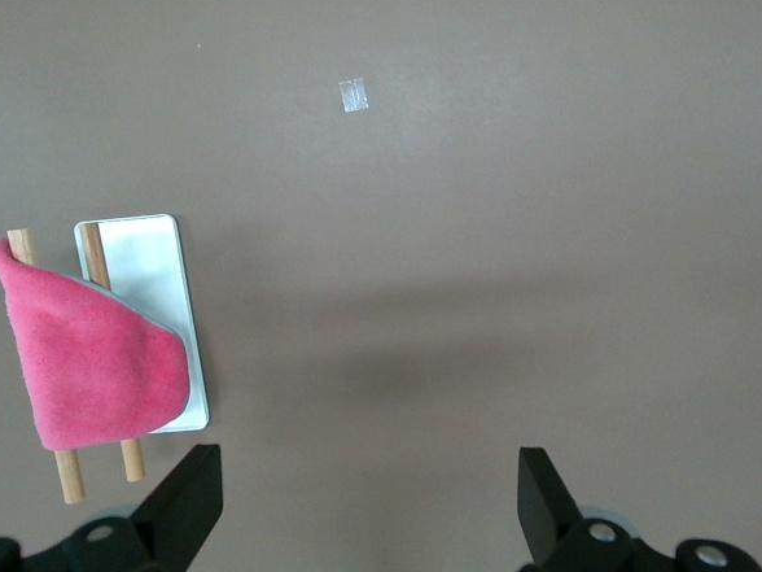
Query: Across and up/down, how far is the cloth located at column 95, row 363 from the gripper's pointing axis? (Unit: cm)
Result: 25.1 to the left, 4.3 down
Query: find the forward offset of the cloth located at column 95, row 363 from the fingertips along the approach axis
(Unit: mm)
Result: 254
